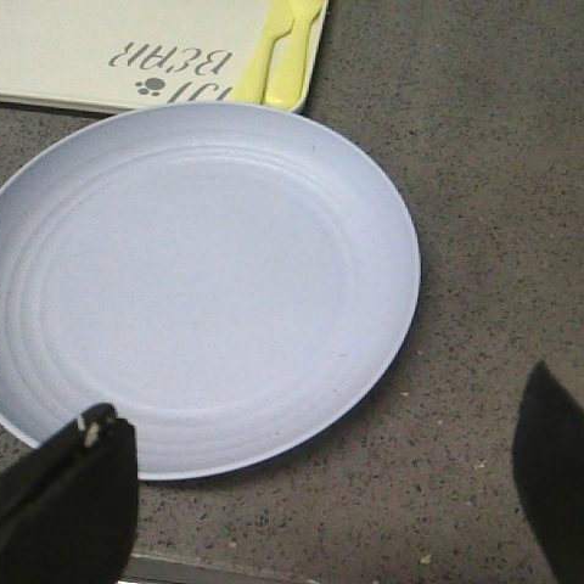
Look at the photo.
How far must the end effector travel sideways and vertically to aim directly at the yellow knife seen at 248,90?
Move the gripper 46 mm left and 47 mm up.

I need to line up with the plate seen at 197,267. How far sideways?
I'd say 66 mm left.

How much does the wrist need to advance for the fingertips to be even with the yellow knife seen at 248,90?
Roughly 326 mm.

Determine if the end effector, advanced 380 mm along its pointing direction, would still be short of the plate.
no

